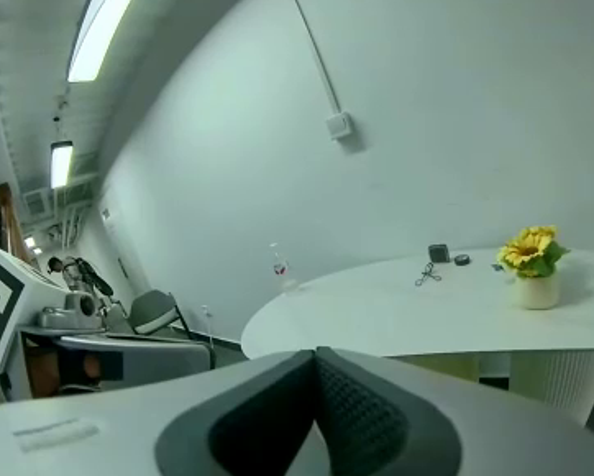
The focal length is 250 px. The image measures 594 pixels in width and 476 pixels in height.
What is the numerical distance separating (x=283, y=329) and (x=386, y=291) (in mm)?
353

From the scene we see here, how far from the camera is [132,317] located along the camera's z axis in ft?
6.220

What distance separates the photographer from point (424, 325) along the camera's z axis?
1.734ft

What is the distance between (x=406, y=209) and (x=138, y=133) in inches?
83.50

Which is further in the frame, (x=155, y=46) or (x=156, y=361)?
(x=155, y=46)

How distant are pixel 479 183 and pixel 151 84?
82.62 inches

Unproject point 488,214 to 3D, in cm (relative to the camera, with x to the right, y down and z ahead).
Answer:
(64.9, -7.6, 69.9)

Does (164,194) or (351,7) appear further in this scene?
(164,194)

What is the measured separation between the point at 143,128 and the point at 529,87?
2.345m

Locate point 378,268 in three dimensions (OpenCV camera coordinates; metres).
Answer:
(0.320, 0.122, 0.940)

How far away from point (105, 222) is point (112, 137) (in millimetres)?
1486

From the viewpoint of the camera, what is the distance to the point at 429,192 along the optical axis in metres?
0.797

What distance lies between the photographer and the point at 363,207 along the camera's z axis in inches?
37.96

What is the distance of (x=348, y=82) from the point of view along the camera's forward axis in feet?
2.667

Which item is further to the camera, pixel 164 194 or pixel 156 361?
pixel 164 194

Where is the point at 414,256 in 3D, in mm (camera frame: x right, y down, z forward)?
(459, 77, 903)

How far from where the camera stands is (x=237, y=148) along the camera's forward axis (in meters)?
1.234

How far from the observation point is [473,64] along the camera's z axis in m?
0.561

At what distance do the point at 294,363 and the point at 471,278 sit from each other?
2.357ft

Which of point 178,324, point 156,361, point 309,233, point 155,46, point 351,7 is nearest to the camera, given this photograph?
point 156,361

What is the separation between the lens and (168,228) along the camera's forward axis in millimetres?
1965

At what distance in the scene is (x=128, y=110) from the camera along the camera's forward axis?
180.7 cm

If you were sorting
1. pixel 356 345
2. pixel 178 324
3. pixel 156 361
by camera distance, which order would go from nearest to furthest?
pixel 156 361, pixel 356 345, pixel 178 324
